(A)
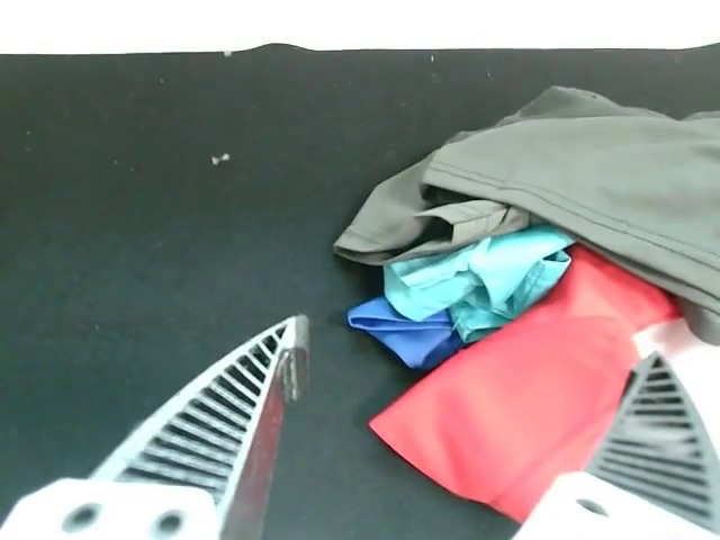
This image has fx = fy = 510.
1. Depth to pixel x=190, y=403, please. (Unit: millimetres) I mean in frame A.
Roughly 97 mm.
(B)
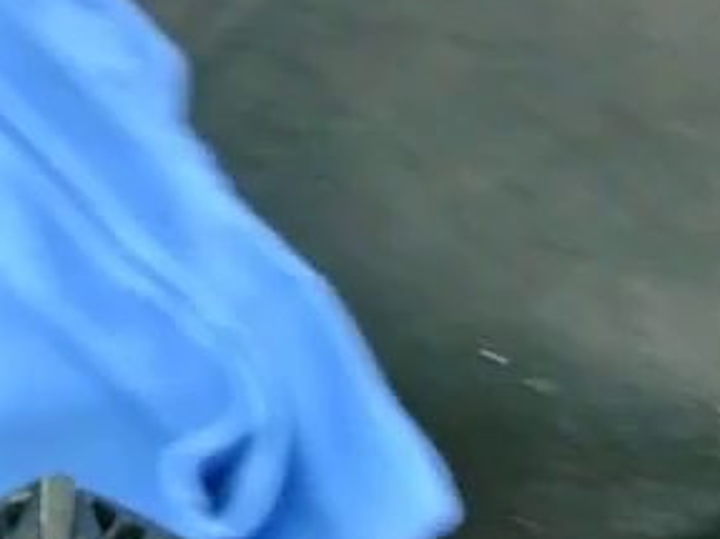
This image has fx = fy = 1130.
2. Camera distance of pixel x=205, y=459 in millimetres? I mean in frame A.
Maybe 87 mm.
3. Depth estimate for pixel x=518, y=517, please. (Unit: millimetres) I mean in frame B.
It's roughly 181 mm from the lens.
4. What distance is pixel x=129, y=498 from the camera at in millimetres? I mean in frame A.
Close to 74 mm.
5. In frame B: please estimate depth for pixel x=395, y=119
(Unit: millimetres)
Around 188 mm.
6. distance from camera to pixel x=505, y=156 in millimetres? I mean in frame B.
About 187 mm from the camera.
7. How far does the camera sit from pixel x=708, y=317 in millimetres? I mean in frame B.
Roughly 184 mm.
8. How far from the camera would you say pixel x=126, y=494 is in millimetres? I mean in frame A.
That's 74 mm.
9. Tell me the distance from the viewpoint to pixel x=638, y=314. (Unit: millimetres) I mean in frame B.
Around 184 mm.
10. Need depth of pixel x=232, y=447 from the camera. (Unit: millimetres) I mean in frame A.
Looks like 90 mm.
